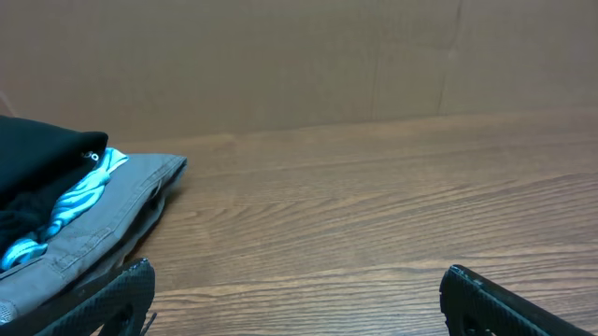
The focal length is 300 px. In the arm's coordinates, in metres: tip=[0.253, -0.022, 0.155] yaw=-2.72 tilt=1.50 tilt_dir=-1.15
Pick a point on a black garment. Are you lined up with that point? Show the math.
Black garment: at (44, 166)
Spot straight below the gripper: below the image
Error right in the image ≈ -0.243 m
Error up in the image ≈ 0.181 m
Image right, in the arm's axes = (cos(yaw), sin(yaw)) = (cos(-2.72), sin(-2.72)) = (-0.912, -0.409)
Image up, in the arm's axes = (-sin(yaw), cos(yaw)) = (0.409, -0.912)
Move = error right · image right + error up · image up = -0.243 · (-0.912, -0.409) + 0.181 · (0.409, -0.912) = (0.296, -0.066) m
Target = tip + move = (0.253, -0.022) + (0.296, -0.066) = (0.549, -0.088) m
Distance to move = √(0.296² + (-0.066)²) = 0.303 m
Lined up (within 0.02 m)? 0.303 ≥ 0.02, so no
